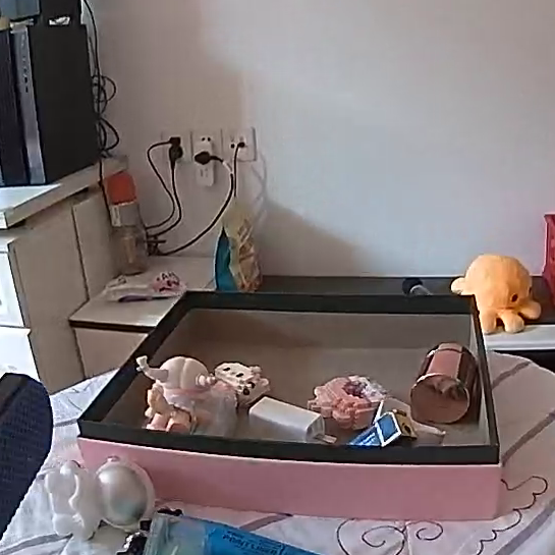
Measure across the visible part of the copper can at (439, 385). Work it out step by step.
True size ≈ 5.0 cm
Edges: (412, 385), (477, 385)
Size in pixels = 477 − 412 = 65 px
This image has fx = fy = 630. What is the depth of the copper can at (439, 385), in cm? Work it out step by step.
Distance from the camera = focal length × true size / size in pixels = 630 × 5.0 / 65 = 48.5 cm
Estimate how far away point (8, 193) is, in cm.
131.2
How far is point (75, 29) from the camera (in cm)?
145.5
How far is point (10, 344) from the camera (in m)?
1.23
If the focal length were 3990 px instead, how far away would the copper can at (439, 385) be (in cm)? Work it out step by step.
Distance from the camera = focal length × true size / size in pixels = 3990 × 5.0 / 65 = 306.9 cm
